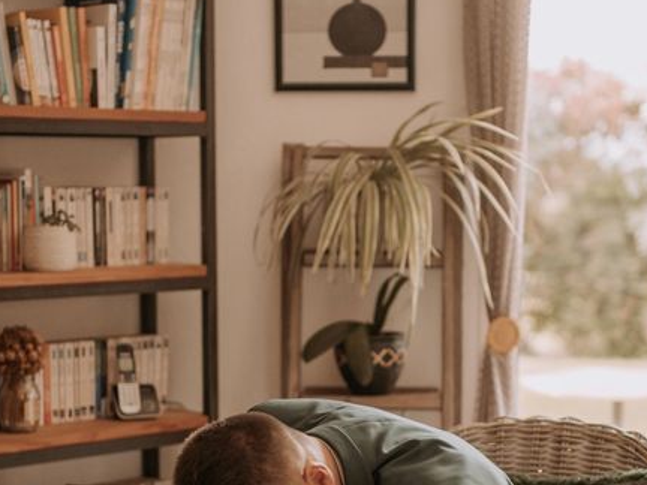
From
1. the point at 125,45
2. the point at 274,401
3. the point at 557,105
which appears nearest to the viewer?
the point at 274,401

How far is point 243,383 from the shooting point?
4270 millimetres

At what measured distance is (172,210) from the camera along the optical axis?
418cm

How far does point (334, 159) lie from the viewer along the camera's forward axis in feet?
13.7

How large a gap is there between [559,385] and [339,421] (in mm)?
2913

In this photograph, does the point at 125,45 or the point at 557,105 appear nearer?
the point at 125,45

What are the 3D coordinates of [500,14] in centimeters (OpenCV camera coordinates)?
(50, -65, 415)

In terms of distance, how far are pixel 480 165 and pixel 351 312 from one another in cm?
56

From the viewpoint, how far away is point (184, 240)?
420 centimetres

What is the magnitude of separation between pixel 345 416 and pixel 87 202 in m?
1.61

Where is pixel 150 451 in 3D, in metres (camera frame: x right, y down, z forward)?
(-0.48, 0.58, 4.10)

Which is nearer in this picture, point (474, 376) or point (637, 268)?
point (474, 376)

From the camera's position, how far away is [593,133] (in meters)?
5.77

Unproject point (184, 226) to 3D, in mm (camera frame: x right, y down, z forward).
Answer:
(-395, -45, 4204)

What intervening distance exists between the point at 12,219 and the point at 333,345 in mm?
908

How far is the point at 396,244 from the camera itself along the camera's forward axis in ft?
12.7

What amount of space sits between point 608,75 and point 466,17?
5.28 feet

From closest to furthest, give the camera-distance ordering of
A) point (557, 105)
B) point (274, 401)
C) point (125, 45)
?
point (274, 401)
point (125, 45)
point (557, 105)

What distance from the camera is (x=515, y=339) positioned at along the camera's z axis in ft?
13.6

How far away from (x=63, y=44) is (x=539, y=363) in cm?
304

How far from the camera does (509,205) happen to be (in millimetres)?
4198

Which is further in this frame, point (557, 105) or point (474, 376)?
point (557, 105)

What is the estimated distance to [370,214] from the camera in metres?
3.85
